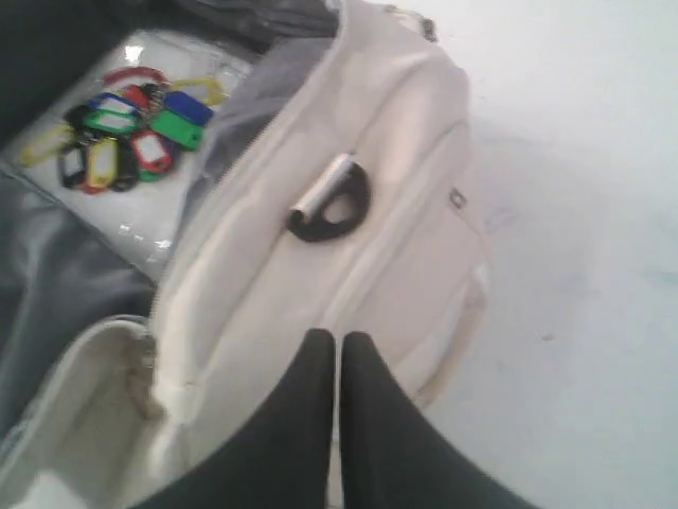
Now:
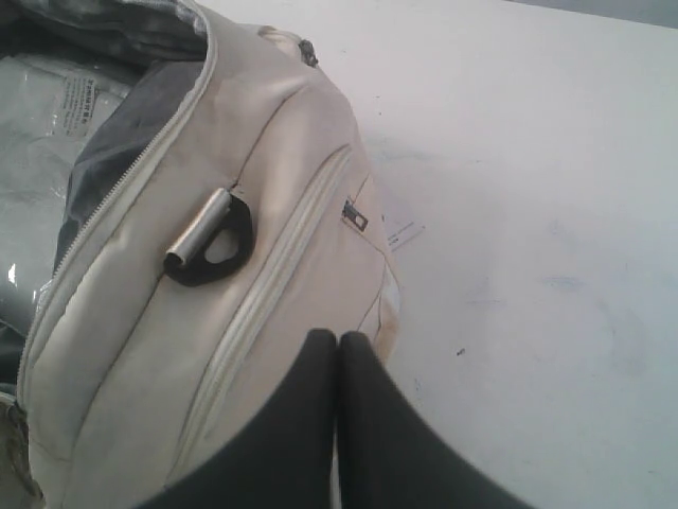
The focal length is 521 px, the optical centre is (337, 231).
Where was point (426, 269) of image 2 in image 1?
[518, 254]
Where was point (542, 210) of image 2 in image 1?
[648, 206]
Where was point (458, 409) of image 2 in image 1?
[539, 392]
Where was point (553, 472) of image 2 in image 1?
[632, 464]
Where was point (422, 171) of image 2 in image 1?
[522, 156]
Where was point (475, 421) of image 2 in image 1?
[556, 405]
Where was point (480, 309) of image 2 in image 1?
[571, 298]
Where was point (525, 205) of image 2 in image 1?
[630, 199]
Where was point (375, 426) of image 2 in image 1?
on the gripper
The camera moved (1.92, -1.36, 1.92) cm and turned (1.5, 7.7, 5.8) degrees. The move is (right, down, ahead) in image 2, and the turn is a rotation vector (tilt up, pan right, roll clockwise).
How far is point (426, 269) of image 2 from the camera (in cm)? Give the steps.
Same point in image 1: (518, 254)
Lens distortion: small
Without the rotation = (518, 254) rotated by (-1.5, -7.7, -5.8) degrees = (445, 252)
Shift in x = 445 - 426 = 19 px
Pixels from centre = 445 - 337 = 108 px
Depth = (focal length × move right - pixels from centre × move ahead) / shift = (521 × 1.92 - 108 × 1.92) / 19 = (1000.32 - 207.36) / 19 = 792.96 / 19 = 41.7 cm
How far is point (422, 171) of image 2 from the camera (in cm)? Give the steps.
Same point in image 1: (522, 156)
Lens distortion: small
Without the rotation = (522, 156) rotated by (-1.5, -7.7, -5.8) degrees = (439, 158)
Shift in x = 439 - 422 = 17 px
Pixels from centre = 439 - 337 = 102 px
Depth = (focal length × move right - pixels from centre × move ahead) / shift = (521 × 1.92 - 102 × 1.92) / 17 = (1000.32 - 195.84) / 17 = 804.48 / 17 = 47.3 cm
